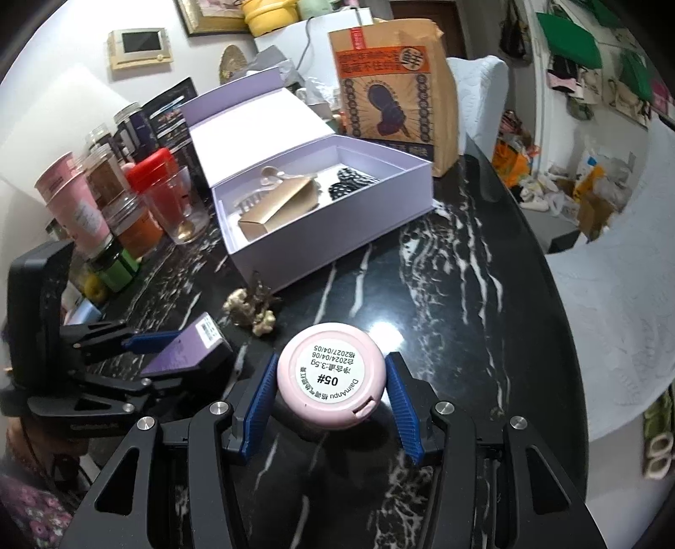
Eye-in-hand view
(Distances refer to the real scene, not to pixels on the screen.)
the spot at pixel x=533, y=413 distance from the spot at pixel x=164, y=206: 46.7 cm
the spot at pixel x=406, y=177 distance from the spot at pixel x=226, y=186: 26.9 cm
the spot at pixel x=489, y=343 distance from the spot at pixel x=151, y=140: 56.6 cm
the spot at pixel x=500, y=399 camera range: 13.0 cm
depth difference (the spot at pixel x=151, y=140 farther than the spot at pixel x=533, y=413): 21.6 cm
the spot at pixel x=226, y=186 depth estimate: 35.3 cm
